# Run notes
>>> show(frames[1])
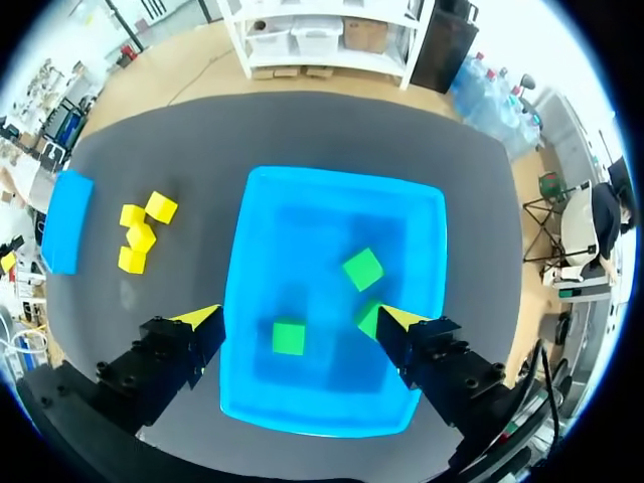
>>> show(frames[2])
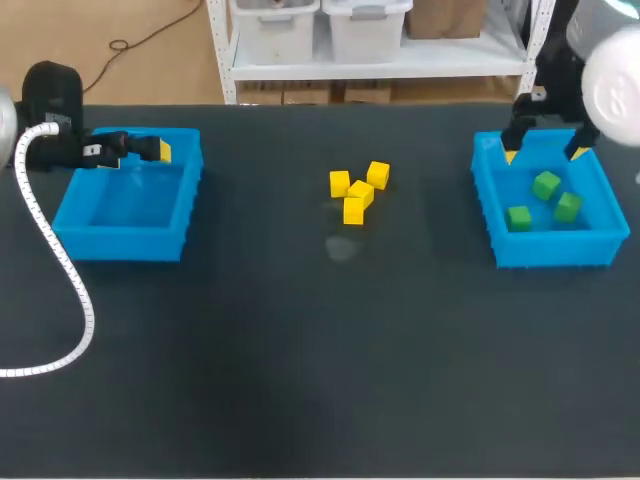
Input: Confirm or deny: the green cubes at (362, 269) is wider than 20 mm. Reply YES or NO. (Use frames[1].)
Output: YES
